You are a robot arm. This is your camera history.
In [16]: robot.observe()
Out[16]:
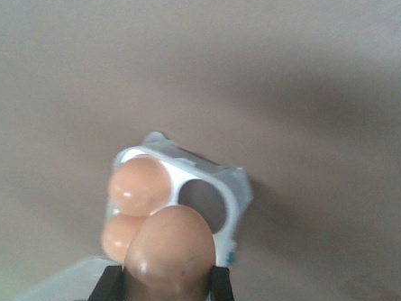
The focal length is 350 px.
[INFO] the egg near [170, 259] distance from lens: 14.4 cm
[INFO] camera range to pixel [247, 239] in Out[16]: 26.6 cm
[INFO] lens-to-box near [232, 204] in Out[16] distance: 22.8 cm
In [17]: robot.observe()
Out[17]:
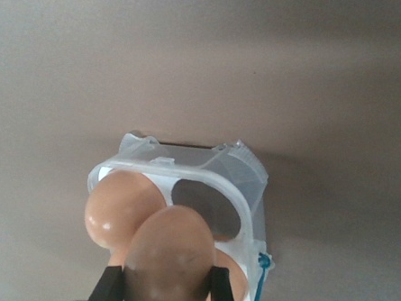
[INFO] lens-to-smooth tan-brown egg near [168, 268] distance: 14.1 cm
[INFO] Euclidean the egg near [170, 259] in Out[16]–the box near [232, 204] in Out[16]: 9.1 cm
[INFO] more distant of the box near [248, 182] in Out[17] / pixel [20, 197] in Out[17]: pixel [20, 197] in Out[17]
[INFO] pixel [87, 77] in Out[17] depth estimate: 21.9 cm
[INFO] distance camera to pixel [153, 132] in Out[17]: 21.5 cm
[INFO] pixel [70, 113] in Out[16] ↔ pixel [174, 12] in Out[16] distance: 13.9 cm
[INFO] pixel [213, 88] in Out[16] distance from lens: 25.1 cm
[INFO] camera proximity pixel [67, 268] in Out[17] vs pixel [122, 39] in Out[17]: pixel [122, 39] in Out[17]
